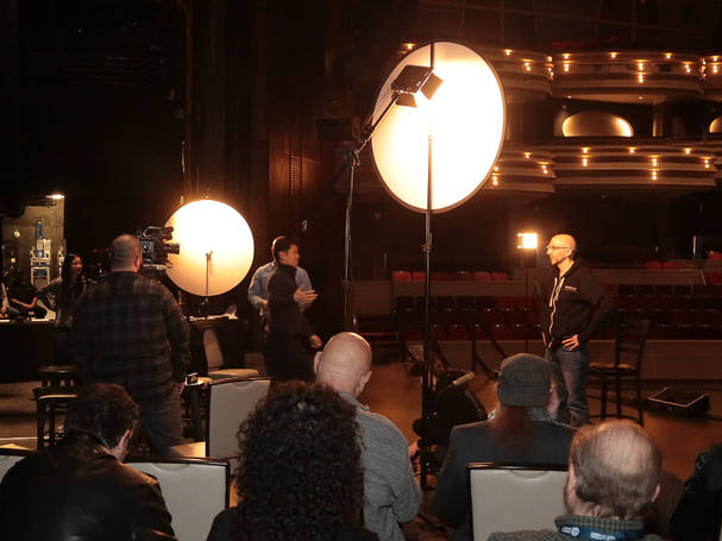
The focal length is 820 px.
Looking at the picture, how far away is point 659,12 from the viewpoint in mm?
19698

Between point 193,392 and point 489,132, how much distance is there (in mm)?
2846

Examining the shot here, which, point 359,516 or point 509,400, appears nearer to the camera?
point 359,516

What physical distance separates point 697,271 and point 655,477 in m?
13.2

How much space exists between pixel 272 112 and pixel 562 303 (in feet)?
18.6

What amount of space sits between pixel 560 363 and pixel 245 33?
5906 mm

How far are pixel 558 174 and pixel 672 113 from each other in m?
4.61

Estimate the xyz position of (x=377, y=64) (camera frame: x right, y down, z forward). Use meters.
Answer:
(0.23, -2.97, 12.15)

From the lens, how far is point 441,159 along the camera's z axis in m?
3.57

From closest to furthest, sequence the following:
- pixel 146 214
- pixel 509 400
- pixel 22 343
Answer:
pixel 509 400 → pixel 22 343 → pixel 146 214

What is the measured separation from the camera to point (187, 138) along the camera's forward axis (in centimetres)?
1106

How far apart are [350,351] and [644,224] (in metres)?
17.1

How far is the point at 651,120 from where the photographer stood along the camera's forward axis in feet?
62.3

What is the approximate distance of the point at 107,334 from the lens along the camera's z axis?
396 cm

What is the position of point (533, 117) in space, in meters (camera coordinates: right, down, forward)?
(3.69, -3.28, 18.11)

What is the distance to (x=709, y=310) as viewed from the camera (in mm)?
11397

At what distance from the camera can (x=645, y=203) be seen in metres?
18.8

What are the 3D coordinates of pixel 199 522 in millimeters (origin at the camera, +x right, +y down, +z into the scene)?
(-538, 838, 2675)

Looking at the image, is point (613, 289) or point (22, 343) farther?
point (613, 289)

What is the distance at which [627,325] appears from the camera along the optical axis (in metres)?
7.19

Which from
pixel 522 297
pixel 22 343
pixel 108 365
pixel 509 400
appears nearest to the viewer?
pixel 509 400

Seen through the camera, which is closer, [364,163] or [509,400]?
[509,400]

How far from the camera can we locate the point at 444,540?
4.17m
